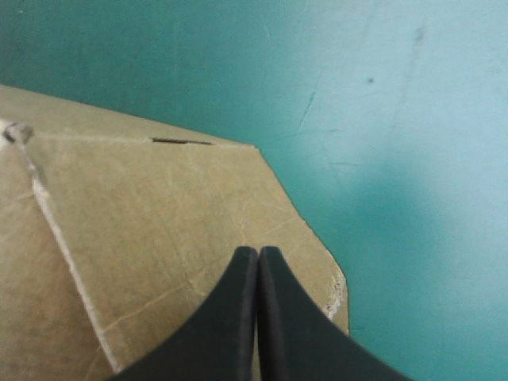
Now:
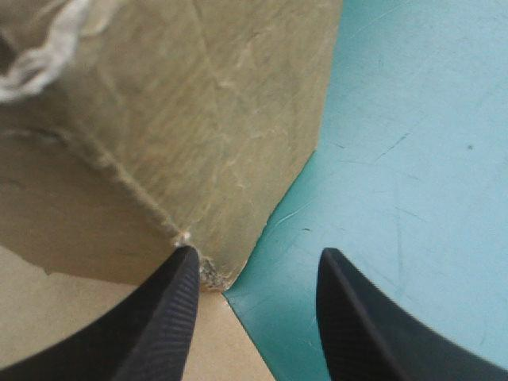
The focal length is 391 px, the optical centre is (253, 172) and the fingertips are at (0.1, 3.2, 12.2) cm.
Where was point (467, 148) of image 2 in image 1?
[369, 82]
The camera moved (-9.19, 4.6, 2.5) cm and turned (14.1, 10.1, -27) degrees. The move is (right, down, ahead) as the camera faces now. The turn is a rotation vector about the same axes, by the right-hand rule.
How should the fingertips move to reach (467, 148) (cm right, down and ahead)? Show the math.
Match in image 1: (369, 82)
Lens distortion: small
With the camera's turn undone = (369, 82) rotated by (-14.1, -10.1, 27) degrees = (303, 222)
Disparity in x = 303 - 467 = -164 px
Pixels from centre = 303 - 253 = 50 px
Depth = (focal length * move right - pixels from centre * move ahead) / disparity = (391 * (-9.19) - 50 * 2.5) / (-164) = (-3593.29 - 125) / (-164) = -3718.29 / (-164) = 22.7 cm
Right of the camera: about 12.3 cm
Down from the camera: about -1.3 cm
Offset = (right, down, depth) - fingertips = (12.3, -1.3, 22.7) - (0.1, 3.2, 12.2) = (12.2, -4.5, 10.5) cm
Between the fingers? no
